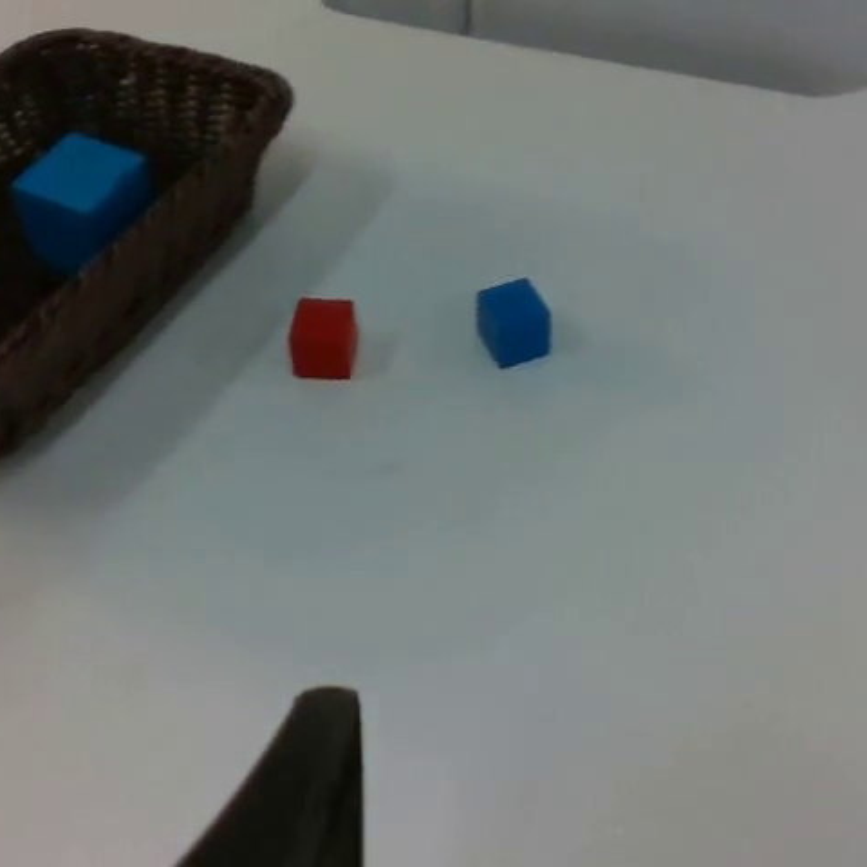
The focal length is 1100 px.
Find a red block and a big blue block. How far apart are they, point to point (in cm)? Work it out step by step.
Red block: at (326, 333), depth: about 53.9 cm
Big blue block: at (85, 190), depth: about 56.0 cm
Gap in the image plane: about 14.3 cm
Depth gap = 56.0 - 53.9 = 2.1 cm
Distance = sqrt(gap in the image plane^2 + depth gap^2) = sqrt(14.3^2 + 2.1^2) = 14.5 cm
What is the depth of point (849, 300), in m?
0.572
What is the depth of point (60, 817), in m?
0.410
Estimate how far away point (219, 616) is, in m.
0.464
